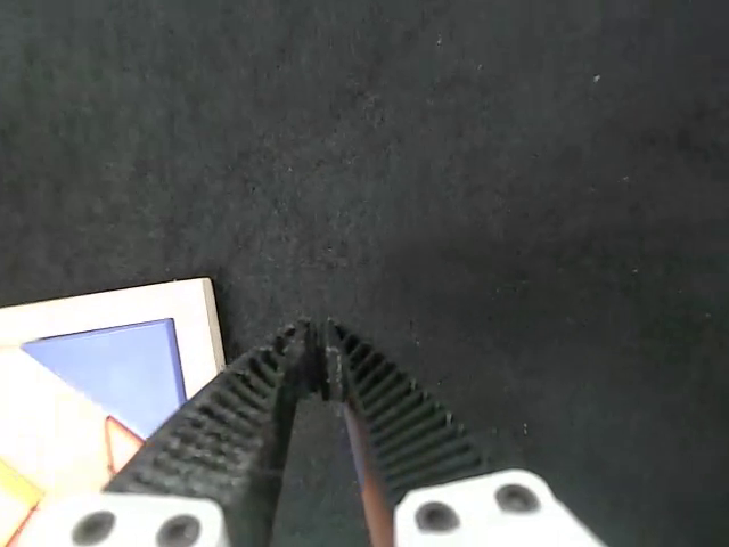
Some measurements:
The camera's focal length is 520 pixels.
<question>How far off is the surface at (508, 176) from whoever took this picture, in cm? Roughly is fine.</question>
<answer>15 centimeters</answer>
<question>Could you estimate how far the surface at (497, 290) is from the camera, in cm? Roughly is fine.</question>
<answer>15 centimeters</answer>
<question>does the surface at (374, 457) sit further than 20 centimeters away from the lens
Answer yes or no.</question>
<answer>no</answer>
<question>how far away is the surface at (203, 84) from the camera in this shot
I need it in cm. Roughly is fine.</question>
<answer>16 centimeters</answer>
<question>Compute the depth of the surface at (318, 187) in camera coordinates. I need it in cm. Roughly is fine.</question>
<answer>16 centimeters</answer>
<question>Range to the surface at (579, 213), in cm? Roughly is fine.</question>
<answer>15 centimeters</answer>
